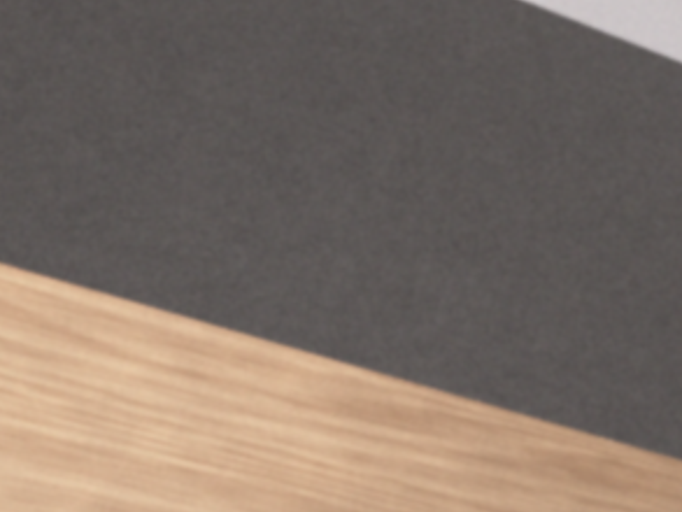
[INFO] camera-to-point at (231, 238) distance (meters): 1.93
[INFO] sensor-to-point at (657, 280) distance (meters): 2.14
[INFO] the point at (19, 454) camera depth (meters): 0.39
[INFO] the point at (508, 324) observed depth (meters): 1.83
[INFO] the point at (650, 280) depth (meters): 2.13
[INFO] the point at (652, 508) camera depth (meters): 0.40
